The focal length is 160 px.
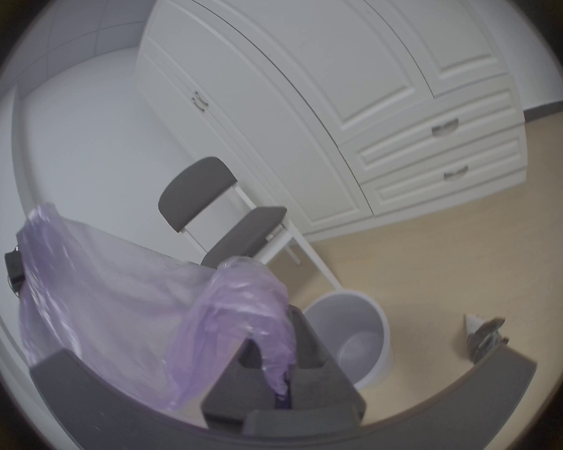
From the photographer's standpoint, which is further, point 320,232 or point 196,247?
point 320,232

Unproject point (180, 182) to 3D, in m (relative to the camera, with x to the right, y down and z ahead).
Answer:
(-0.473, -0.200, 0.651)

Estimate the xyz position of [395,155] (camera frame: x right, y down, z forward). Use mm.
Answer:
(420, -255, 480)

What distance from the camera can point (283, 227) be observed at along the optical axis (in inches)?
18.98

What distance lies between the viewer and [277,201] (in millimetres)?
912

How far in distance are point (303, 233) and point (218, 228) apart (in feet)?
2.165

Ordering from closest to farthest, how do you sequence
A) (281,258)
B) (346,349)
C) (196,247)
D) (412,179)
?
(346,349)
(412,179)
(196,247)
(281,258)

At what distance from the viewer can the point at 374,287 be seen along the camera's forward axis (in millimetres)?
521

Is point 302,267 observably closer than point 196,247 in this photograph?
No

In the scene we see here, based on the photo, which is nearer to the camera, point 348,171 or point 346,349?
point 346,349

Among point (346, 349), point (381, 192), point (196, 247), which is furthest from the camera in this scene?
point (196, 247)

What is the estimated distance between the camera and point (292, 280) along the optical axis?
86.7 cm

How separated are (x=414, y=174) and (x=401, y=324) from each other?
534mm

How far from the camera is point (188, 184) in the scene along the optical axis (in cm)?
66.2

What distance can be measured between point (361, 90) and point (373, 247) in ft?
2.072

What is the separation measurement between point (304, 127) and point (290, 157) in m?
0.152

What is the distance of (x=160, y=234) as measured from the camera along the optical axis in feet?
2.972

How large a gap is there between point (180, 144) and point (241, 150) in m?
0.651

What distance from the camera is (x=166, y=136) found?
37.38 inches

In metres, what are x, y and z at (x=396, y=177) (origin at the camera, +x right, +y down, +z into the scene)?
(0.458, -0.190, 0.532)

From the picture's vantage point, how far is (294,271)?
36.35 inches

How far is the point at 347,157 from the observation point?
1.894 feet

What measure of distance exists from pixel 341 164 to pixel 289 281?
66.8 centimetres
